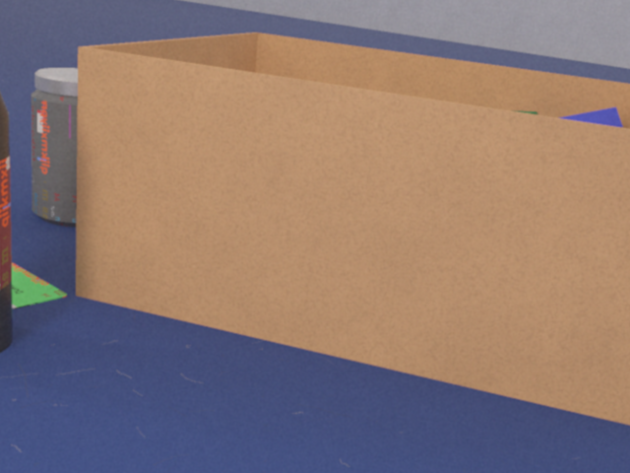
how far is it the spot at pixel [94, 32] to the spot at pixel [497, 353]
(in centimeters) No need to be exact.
215
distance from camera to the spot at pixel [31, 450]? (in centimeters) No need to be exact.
40
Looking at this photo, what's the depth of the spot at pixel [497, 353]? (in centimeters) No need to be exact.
50
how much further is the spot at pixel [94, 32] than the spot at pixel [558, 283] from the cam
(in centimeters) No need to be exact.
193
